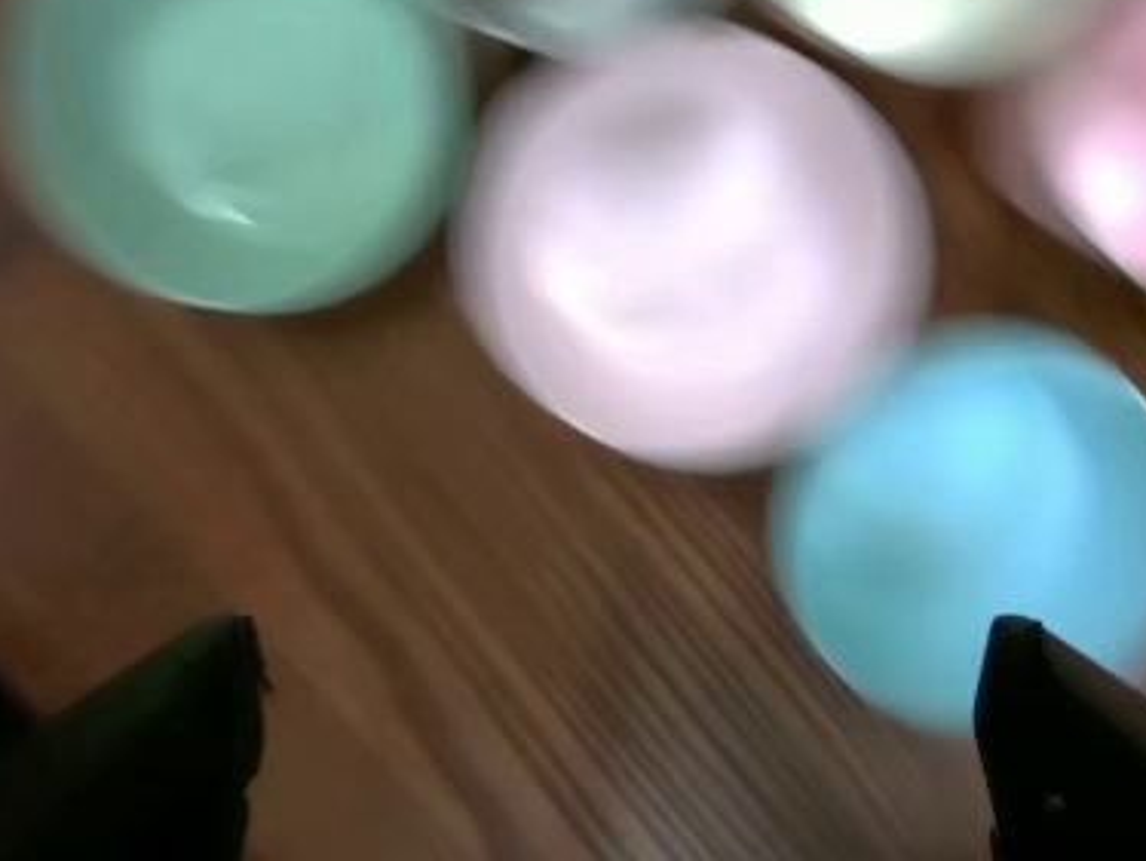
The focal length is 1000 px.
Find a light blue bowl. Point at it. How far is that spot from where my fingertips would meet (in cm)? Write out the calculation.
Where the fingertips would meet: pixel (616, 663), depth ≈ 9.5 cm
Light blue bowl: pixel (988, 497), depth ≈ 33.3 cm
Forward = object depth - fingertip depth = 33.3 - 9.5 = 23.8 cm
Right of the fingertips ≈ 12.2 cm
Down from the fingertips ≈ 2.9 cm
Straight-line distance = sqrt(forward^2 + right^2 + down^2) = sqrt(23.8^2 + 12.2^2 + 2.9^2) = 26.9 cm
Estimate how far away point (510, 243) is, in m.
0.319
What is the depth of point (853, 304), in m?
0.321
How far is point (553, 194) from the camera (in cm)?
31.6
